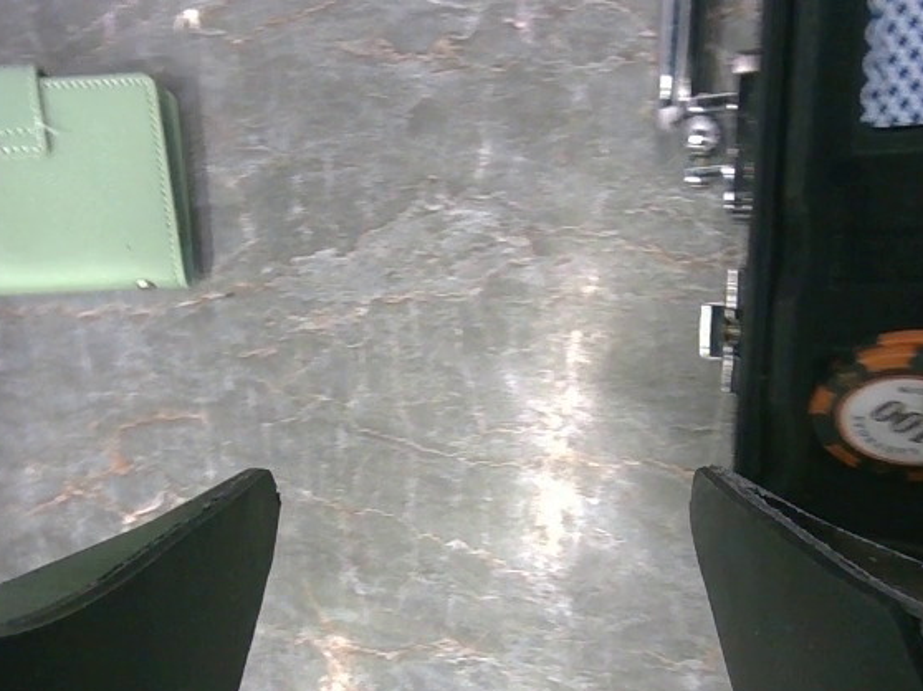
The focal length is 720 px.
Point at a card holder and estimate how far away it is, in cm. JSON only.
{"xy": [22, 164], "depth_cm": 26.3}
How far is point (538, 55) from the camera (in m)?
0.209
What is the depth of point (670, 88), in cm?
18.7
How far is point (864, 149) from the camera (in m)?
0.151
